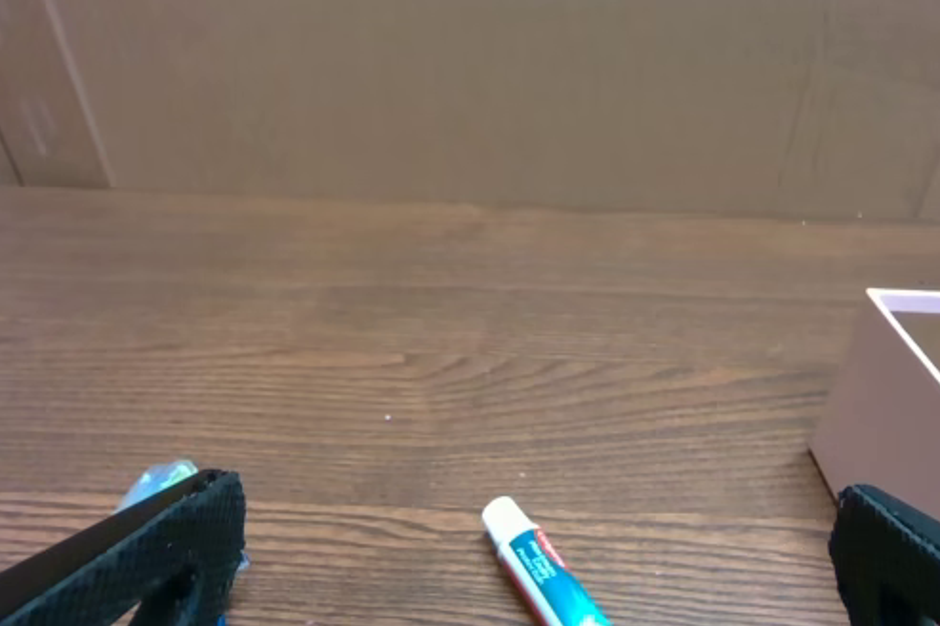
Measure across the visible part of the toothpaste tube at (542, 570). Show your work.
Physical size ≈ 1.9 cm
Opposite edges: (519, 588), (559, 558)
Size in pixels = √((559 - 519)² + (588 - 558)²) = 50 px
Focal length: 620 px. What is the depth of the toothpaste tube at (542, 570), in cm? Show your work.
Distance from the camera = focal length × physical size / size in pixels = 620 × 1.9 / 50 = 23.6 cm
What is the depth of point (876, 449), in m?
0.271
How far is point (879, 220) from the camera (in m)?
0.615
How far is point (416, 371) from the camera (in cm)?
38.6
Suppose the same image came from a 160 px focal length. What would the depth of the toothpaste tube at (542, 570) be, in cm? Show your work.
Distance from the camera = focal length × physical size / size in pixels = 160 × 1.9 / 50 = 6.1 cm
